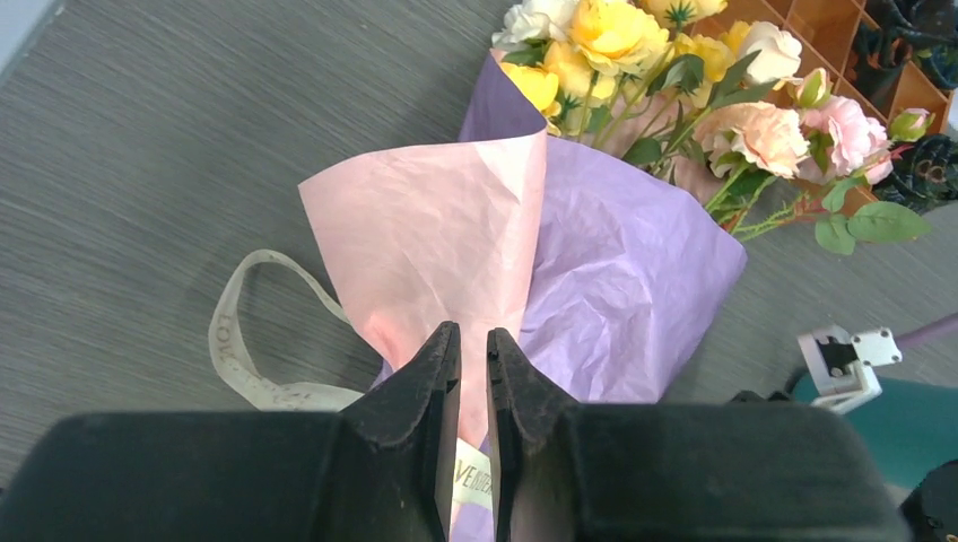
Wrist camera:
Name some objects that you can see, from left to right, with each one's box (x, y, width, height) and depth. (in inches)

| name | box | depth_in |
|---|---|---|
| yellow artificial flower | [500, 62, 61, 57] | 13.0 |
| yellow artificial flower | [542, 41, 74, 65] | 12.7 |
| yellow artificial flower | [569, 0, 100, 77] | 12.1 |
| yellow artificial flower | [674, 34, 63, 48] | 14.1 |
| pink artificial rose | [695, 102, 114, 76] | 14.6 |
| yellow artificial flower | [720, 20, 31, 35] | 14.6 |
| white artificial flower | [738, 21, 64, 64] | 13.0 |
| pink artificial rose | [802, 96, 71, 79] | 15.7 |

